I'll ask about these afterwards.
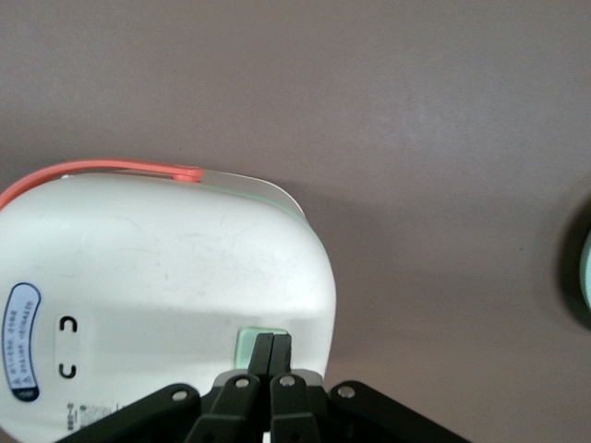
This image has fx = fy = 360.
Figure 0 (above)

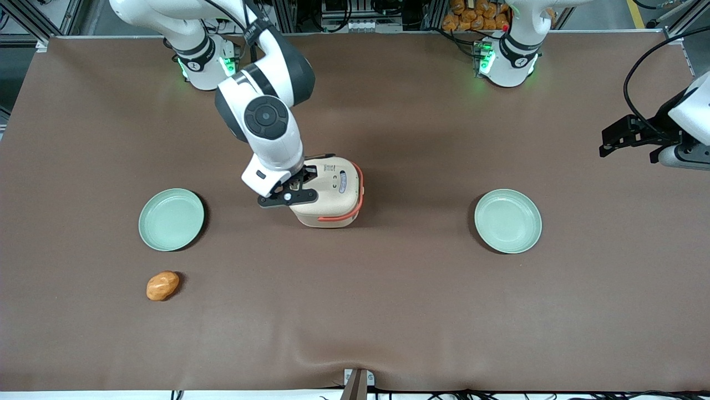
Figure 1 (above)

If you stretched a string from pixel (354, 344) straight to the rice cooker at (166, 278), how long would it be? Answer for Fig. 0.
approximately 27.2 centimeters
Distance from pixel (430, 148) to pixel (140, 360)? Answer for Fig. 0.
approximately 30.0 centimeters
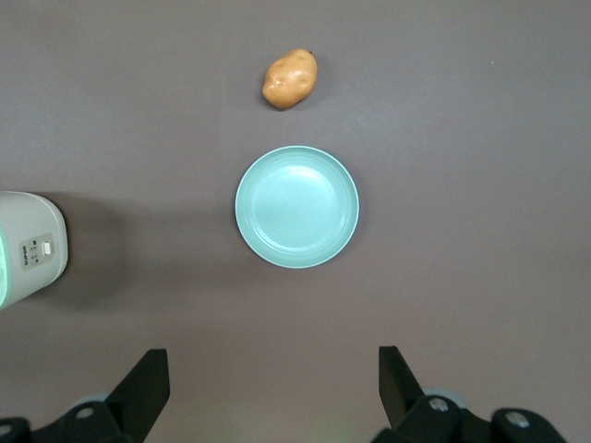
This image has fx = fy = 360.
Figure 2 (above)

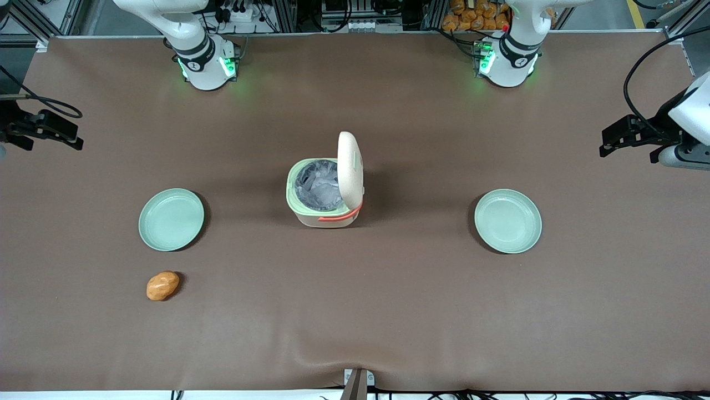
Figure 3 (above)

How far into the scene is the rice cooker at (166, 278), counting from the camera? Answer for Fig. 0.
approximately 16.0 centimeters
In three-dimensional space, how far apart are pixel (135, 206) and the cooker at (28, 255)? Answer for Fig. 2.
approximately 16.1 centimeters
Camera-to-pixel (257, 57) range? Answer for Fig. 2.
approximately 55.2 centimeters
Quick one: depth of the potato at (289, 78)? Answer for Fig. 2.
approximately 50.6 centimeters
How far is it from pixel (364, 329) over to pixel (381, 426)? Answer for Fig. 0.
approximately 30.2 centimeters
